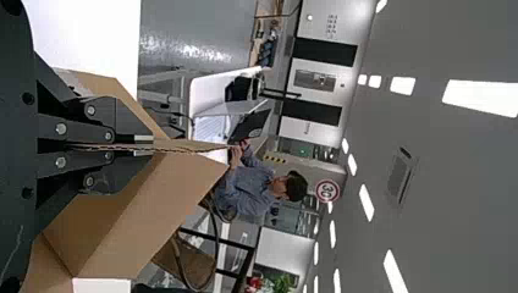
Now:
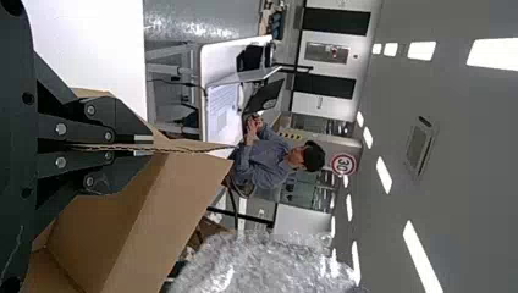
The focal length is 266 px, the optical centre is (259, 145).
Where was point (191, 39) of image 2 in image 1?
[183, 65]
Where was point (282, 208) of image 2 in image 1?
[266, 232]
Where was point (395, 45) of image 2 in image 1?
[379, 78]
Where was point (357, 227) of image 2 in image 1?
[339, 255]
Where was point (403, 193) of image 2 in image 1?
[385, 222]
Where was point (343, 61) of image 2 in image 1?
[331, 89]
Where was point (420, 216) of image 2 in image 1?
[401, 247]
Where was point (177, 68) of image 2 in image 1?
[167, 97]
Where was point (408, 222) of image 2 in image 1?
[389, 252]
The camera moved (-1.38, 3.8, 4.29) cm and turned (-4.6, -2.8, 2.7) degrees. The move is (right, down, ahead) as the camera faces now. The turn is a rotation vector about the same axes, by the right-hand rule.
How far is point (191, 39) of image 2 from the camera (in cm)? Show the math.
Match in image 1: (183, 65)
Lens distortion: small
Corrected for the turn = (183, 65) rotated by (4.6, 2.8, -2.7) degrees = (191, 46)
Parallax in y = 46 - 39 = 7 px, too small to triangulate
Depth by eye: about 231.0 cm
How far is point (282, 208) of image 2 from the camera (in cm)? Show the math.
Match in image 1: (266, 232)
Lens distortion: small
Corrected for the turn = (266, 232) rotated by (4.6, 2.8, -2.7) degrees = (282, 208)
Parallax in x = 282 - 282 = 0 px, too small to triangulate
Depth by eye: about 1045.9 cm
